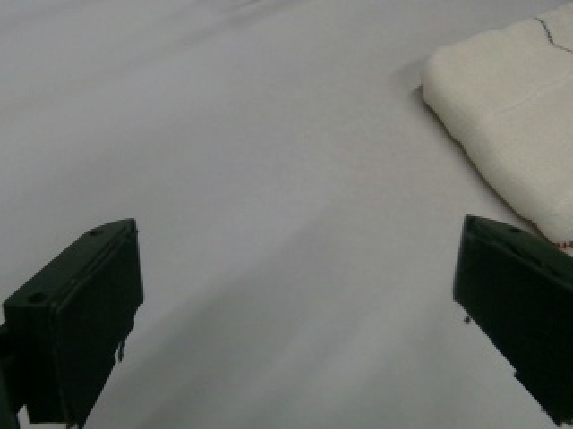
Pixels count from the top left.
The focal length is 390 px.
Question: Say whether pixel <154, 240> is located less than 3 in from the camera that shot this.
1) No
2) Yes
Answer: 1)

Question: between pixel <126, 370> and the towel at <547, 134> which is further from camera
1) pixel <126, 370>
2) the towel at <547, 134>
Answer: 2)

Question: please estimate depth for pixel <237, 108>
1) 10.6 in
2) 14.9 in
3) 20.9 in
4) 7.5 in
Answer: 4)

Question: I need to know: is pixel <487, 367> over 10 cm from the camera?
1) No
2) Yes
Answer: 2)

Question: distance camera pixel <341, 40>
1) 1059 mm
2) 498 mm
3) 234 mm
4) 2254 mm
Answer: 3)

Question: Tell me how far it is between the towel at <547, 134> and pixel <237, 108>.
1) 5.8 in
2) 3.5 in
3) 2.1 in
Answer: 1)

